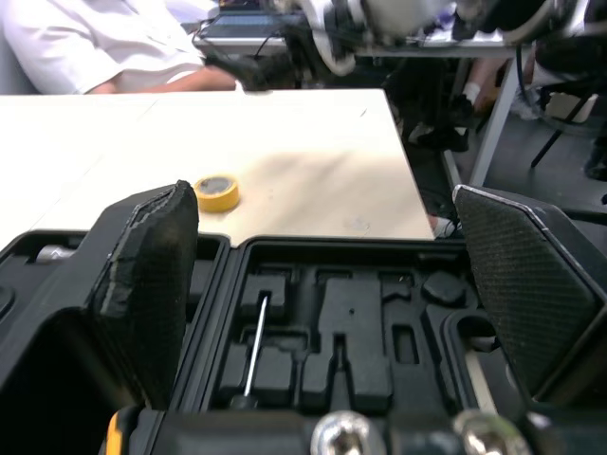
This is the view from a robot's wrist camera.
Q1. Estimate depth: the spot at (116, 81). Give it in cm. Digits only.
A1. 84.2

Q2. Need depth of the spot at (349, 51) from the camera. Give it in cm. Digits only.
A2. 31.4

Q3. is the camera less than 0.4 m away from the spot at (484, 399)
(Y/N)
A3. Y.

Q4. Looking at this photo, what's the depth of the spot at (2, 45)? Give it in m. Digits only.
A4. 0.740

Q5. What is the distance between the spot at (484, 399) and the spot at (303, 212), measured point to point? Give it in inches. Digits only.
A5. 8.8

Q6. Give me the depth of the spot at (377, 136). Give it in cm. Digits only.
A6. 51.5

